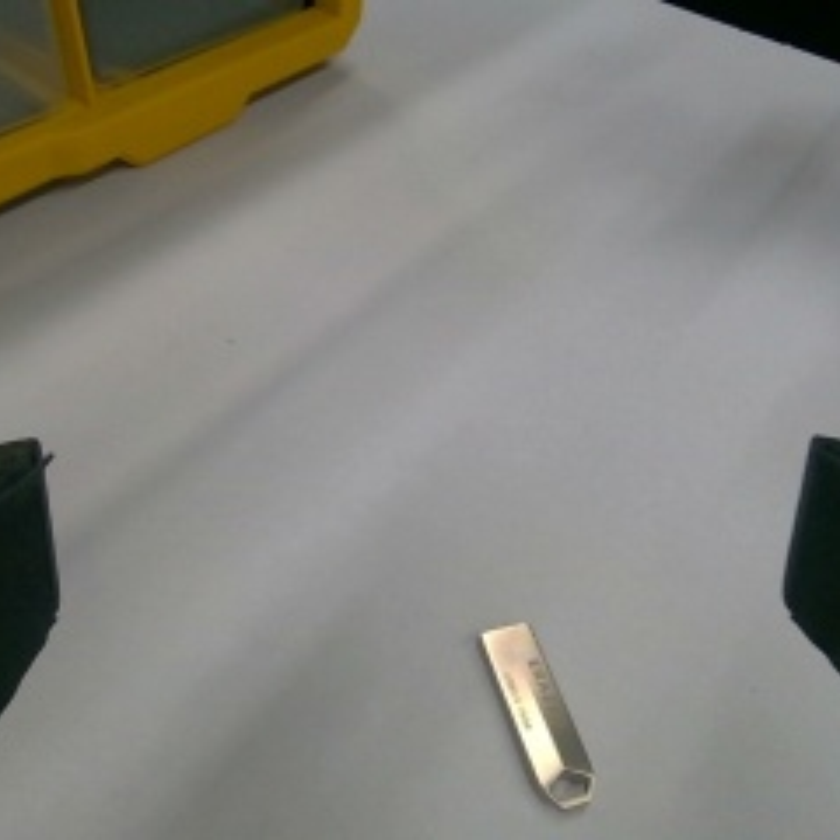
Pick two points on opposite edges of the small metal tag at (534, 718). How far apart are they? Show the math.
Physical size ≈ 1.2 cm
Opposite edges: (514, 727), (565, 705)
Size in the image = sqrt((565 - 514)^2 + (727 - 705)^2) = 56 px
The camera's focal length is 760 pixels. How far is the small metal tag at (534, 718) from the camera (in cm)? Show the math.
Distance = focal length * physical size / size in the image = 760 * 1.2 / 56 = 16.3 cm
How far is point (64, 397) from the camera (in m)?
0.21
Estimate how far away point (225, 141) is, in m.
0.30
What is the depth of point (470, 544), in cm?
19.0
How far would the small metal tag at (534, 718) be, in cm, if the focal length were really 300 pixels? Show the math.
Distance = focal length * physical size / size in the image = 300 * 1.2 / 56 = 6.4 cm
